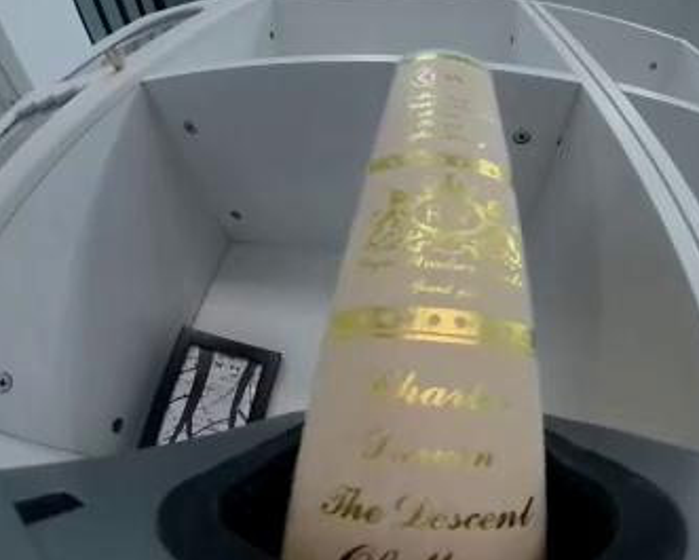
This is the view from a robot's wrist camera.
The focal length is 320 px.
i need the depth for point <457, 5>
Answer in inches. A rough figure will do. 14
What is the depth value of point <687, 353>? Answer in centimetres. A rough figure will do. 8
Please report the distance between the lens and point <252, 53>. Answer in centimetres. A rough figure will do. 42
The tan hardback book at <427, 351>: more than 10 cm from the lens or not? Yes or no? no
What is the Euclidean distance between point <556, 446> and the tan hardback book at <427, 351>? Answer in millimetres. 37
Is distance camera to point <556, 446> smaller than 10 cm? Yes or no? yes
